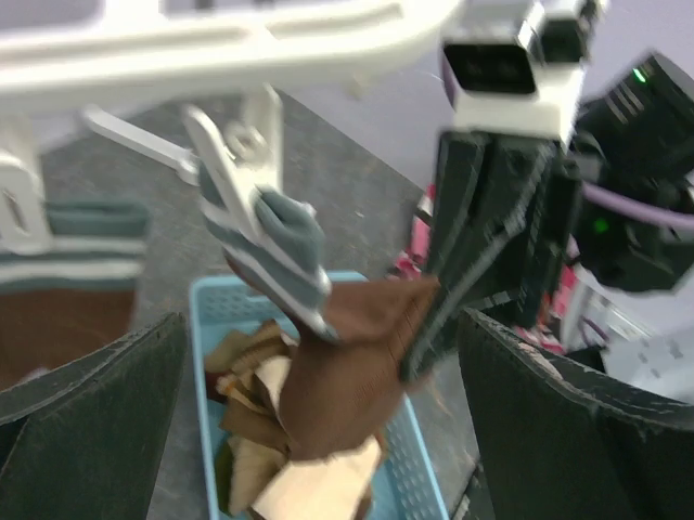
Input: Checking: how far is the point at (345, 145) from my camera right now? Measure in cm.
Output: 85.8
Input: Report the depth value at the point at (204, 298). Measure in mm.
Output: 509
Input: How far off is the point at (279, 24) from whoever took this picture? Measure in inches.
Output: 4.7
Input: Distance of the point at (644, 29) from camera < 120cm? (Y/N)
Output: Y
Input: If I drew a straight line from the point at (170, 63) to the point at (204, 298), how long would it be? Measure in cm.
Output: 41.8
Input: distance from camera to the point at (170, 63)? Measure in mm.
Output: 117
